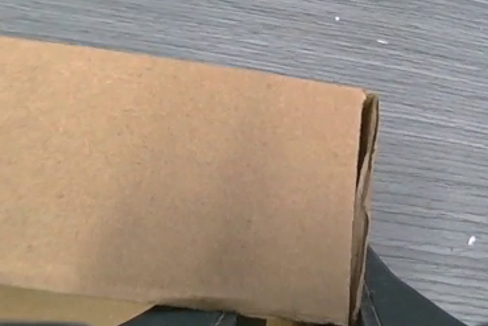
- State the lateral offset of the paper box at pixel (62,169) with respect to the gripper tips. I need it in cm. Reply in plain English.
- The left/right displacement of the paper box at pixel (62,169) relative to the tool tip is 4.2 cm to the left.
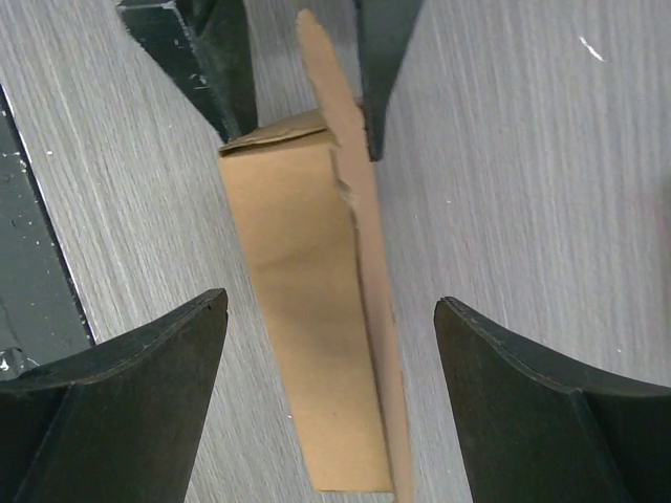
- State the lateral offset of the paper box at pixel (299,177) with respect to the gripper tips. I need it in cm. Reply in plain English.
- The left/right displacement of the paper box relative to the tool tip is 1.0 cm to the left.
